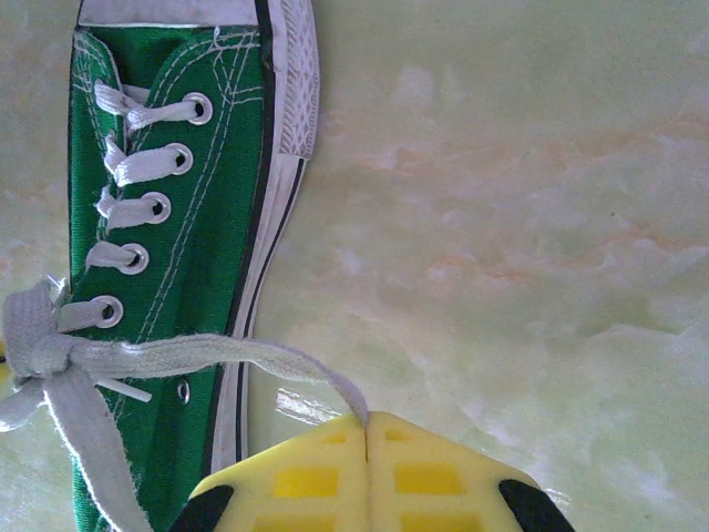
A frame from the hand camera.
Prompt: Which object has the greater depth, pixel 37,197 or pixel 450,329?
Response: pixel 37,197

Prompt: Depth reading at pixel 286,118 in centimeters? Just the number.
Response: 13.8

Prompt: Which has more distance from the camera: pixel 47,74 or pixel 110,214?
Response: pixel 47,74

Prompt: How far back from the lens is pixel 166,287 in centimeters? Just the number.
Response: 13.6

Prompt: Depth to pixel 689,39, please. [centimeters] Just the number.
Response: 13.1

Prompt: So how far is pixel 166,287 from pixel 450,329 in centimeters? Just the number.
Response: 9.7

